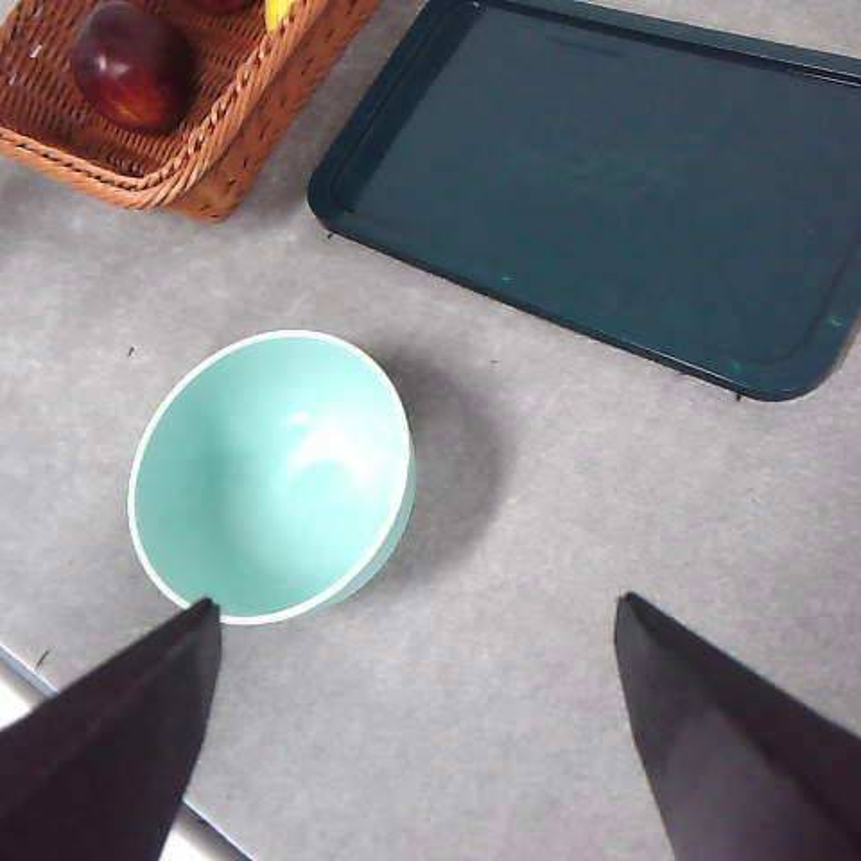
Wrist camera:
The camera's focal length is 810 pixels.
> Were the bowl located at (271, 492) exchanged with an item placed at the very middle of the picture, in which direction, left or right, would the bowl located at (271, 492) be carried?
Right
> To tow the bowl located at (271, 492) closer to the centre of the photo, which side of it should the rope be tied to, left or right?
Right
